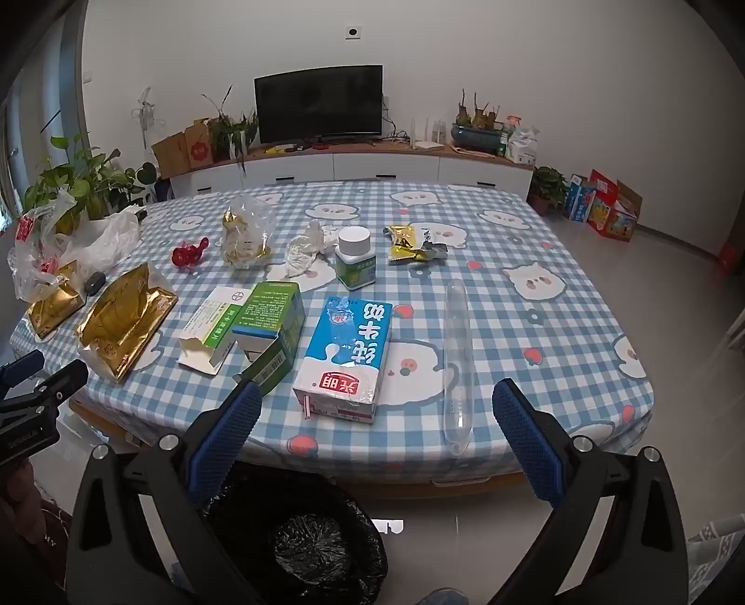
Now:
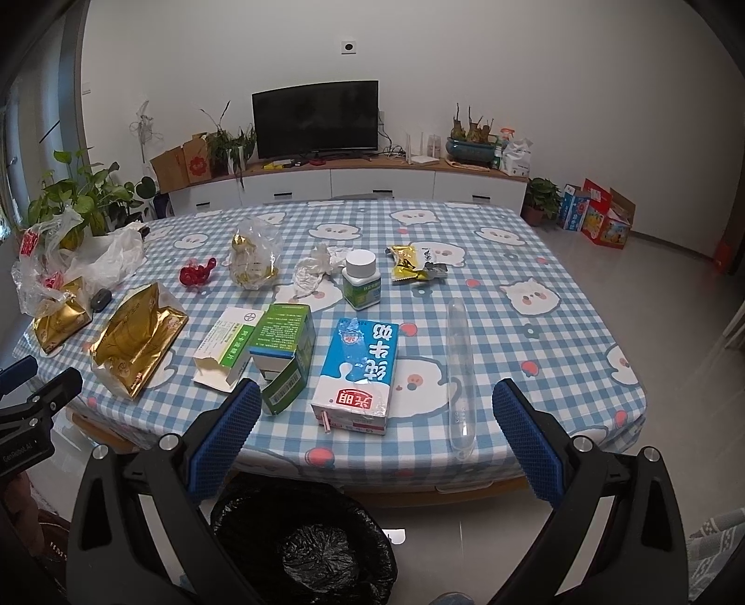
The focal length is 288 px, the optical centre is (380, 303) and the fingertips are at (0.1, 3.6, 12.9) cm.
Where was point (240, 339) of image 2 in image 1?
[226, 319]
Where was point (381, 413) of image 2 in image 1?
[367, 400]
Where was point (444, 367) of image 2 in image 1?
[441, 352]
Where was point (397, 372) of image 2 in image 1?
[389, 355]
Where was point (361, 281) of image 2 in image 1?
[354, 259]
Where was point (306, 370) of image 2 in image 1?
[293, 352]
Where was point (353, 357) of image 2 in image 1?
[341, 338]
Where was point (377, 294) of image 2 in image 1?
[372, 273]
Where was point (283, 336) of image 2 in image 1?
[268, 314]
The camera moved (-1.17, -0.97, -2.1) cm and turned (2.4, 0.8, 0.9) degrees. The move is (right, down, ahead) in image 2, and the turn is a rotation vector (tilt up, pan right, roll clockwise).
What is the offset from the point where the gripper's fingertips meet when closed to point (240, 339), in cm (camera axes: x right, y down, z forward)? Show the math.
In image 1: (226, 319)
Lens distortion: too large to triangulate
Depth by eye ≈ 30.2 cm
Right of the camera ≈ -16.0 cm
Down from the camera ≈ 4.2 cm
Offset = (right, down, depth) − fingertips = (-16.0, 4.2, 30.2) − (0.1, 3.6, 12.9) = (-16.1, 0.6, 17.3) cm
Would the fingertips close on that exact spot? no
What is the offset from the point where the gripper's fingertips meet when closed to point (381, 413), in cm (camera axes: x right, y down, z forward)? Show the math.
In image 1: (367, 400)
Lens distortion: small
Without the rotation = (367, 400) rotated by (-2.4, -0.8, -0.9) degrees = (364, 414)
Disparity in x = 364 − 381 = -17 px
Pixels from centre = 364 − 380 = -16 px
Depth = (focal length × move right − pixels from centre × move ahead) ÷ disparity = (288 × (-1.17) − (-16) × (-2.1)) ÷ (-17) = (-336.96 − 33.6) ÷ (-17) = -370.56 ÷ (-17) = 21.8 cm
Right of the camera ≈ 0.1 cm
Down from the camera ≈ 8.9 cm
Offset = (right, down, depth) − fingertips = (0.1, 8.9, 21.8) − (0.1, 3.6, 12.9) = (0.0, 5.3, 8.9) cm
Would the fingertips close on that exact spot? no
